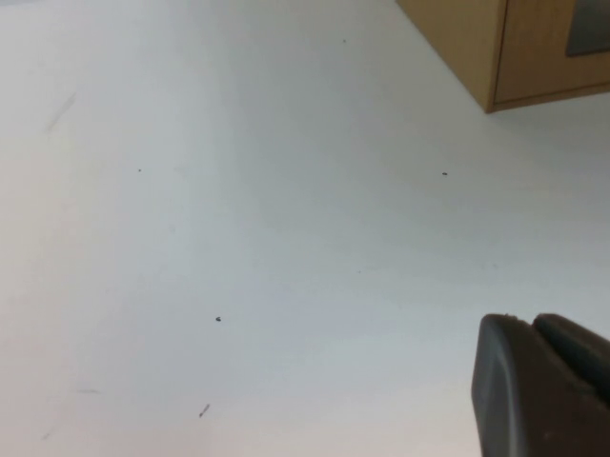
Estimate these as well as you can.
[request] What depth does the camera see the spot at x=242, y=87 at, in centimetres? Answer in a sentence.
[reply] The spot at x=242, y=87 appears at a camera distance of 47.3 cm.
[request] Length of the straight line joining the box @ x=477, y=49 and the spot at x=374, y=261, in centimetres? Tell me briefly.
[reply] The box @ x=477, y=49 and the spot at x=374, y=261 are 19.2 cm apart.
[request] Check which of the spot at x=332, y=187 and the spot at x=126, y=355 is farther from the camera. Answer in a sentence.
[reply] Checking the spot at x=332, y=187 against the spot at x=126, y=355, the farther from the camera turns out to be the spot at x=332, y=187.
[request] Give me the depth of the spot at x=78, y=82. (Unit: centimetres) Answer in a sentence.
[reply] From the lens, the spot at x=78, y=82 is about 50.7 cm away.
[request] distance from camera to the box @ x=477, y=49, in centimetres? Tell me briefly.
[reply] The box @ x=477, y=49 sits 40.6 cm from the camera.
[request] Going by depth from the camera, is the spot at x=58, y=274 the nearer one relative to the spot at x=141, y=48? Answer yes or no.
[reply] Yes.
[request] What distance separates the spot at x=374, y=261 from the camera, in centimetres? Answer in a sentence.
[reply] The estimated depth of the spot at x=374, y=261 from the camera is 31.0 cm.
